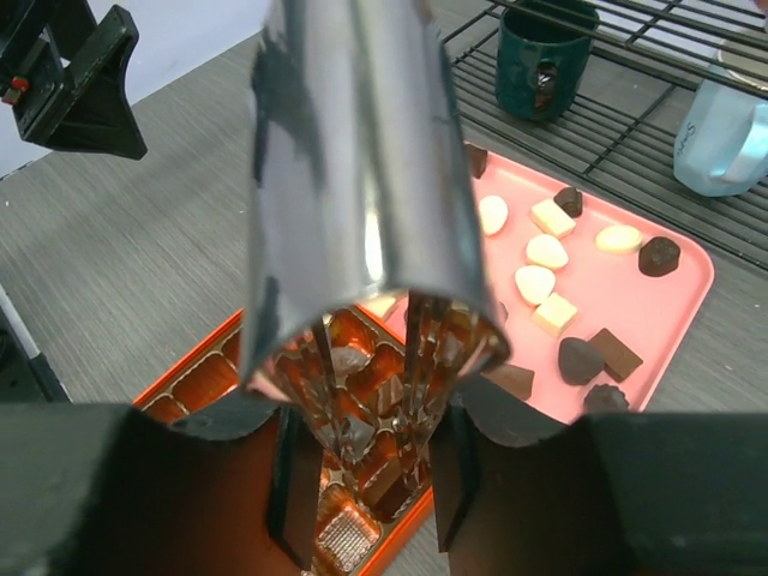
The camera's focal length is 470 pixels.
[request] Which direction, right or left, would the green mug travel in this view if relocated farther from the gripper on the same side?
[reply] right
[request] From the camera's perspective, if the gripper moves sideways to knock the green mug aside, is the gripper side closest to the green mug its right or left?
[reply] right
